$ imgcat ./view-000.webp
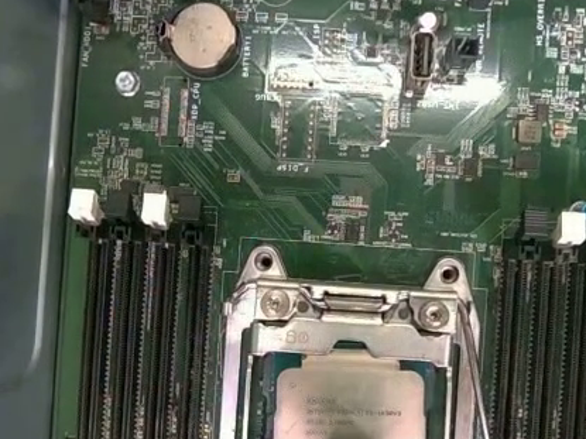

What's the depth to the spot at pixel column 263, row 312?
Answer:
16.3 cm
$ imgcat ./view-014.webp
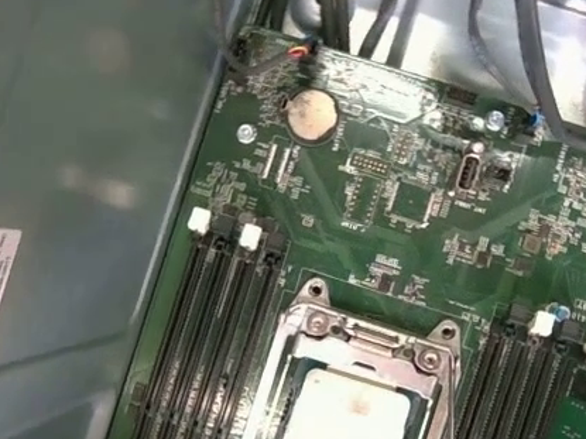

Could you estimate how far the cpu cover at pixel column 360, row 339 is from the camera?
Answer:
21.6 cm
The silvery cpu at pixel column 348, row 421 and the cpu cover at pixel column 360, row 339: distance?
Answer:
3.2 cm
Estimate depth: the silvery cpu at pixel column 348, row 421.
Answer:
21.1 cm
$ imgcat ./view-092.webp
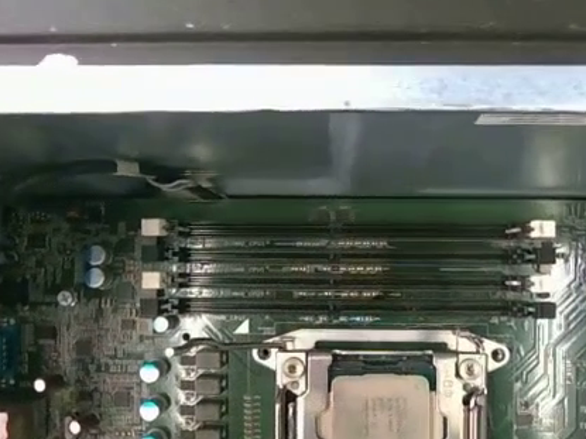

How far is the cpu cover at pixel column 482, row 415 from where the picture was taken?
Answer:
21.0 cm
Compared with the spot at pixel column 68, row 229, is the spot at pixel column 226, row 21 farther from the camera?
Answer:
Nope
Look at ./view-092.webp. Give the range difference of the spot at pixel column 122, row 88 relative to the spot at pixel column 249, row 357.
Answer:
-14.2 cm
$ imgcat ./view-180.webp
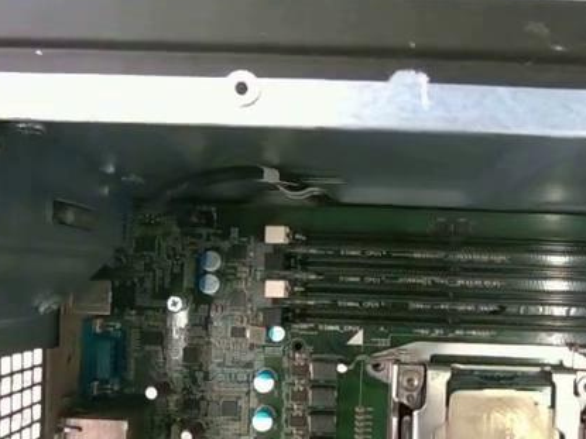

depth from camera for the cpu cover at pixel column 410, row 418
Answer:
21.0 cm
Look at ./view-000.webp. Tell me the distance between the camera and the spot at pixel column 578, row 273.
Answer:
15.8 cm
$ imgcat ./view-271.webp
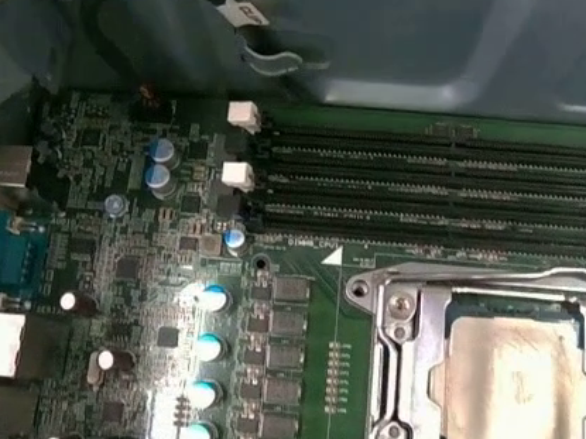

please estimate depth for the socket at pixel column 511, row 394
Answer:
15.7 cm
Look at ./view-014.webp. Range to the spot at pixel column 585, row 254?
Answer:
21.9 cm
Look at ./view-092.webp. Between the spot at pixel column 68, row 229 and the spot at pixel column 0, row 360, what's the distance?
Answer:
5.9 cm
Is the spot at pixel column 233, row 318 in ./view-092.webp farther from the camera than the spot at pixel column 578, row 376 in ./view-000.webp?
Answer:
Yep
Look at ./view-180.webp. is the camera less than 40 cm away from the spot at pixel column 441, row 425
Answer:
Yep
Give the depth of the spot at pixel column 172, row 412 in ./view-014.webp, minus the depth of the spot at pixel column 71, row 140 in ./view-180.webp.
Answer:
8.6 cm
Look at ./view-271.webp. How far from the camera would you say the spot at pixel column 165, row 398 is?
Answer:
17.0 cm
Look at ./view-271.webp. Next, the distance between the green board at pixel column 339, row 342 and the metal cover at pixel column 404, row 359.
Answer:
2.1 cm
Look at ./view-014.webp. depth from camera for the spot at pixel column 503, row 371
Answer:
21.5 cm
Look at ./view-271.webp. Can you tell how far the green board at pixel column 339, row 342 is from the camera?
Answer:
17.1 cm
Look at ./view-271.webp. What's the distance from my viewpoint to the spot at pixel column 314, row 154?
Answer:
18.8 cm
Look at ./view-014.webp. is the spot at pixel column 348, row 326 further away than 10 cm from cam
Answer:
Yep
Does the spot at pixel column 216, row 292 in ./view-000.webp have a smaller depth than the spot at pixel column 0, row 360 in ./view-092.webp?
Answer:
Yep
